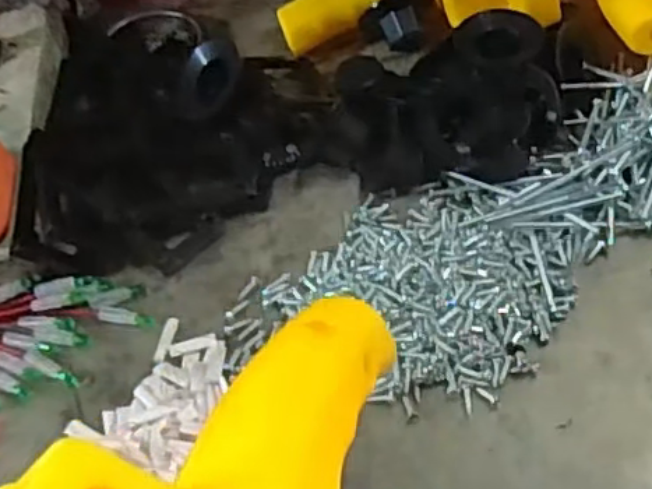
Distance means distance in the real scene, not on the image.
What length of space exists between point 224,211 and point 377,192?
0.082 metres

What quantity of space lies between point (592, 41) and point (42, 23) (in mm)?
332

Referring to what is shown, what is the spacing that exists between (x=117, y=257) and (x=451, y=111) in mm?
189

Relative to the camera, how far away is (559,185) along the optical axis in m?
0.390

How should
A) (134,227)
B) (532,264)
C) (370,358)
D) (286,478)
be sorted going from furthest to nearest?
(134,227) → (532,264) → (370,358) → (286,478)

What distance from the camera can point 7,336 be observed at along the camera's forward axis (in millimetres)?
416

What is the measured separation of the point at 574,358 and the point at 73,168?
26.3cm

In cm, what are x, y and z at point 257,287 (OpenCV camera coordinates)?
(-3.1, 2.1, 41.0)

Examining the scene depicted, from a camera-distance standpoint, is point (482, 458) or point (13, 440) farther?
point (13, 440)

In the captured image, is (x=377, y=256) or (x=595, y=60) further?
(x=595, y=60)

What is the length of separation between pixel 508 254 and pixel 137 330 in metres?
0.184

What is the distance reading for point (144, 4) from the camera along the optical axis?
558 millimetres

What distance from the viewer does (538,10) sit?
1.432 ft

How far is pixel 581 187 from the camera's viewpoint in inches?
15.20

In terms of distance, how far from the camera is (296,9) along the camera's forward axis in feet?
1.619

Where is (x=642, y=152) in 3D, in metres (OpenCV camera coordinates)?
(0.162, -0.047, 0.385)

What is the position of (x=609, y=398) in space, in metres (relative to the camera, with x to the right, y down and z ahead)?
(0.126, 0.069, 0.335)

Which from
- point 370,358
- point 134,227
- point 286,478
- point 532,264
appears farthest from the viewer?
point 134,227

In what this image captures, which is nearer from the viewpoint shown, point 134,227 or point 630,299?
point 630,299

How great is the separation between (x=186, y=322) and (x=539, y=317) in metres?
0.172

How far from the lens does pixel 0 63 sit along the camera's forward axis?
508 millimetres

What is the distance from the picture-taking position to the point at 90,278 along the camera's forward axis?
42.9 cm

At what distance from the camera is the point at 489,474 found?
1.076 ft
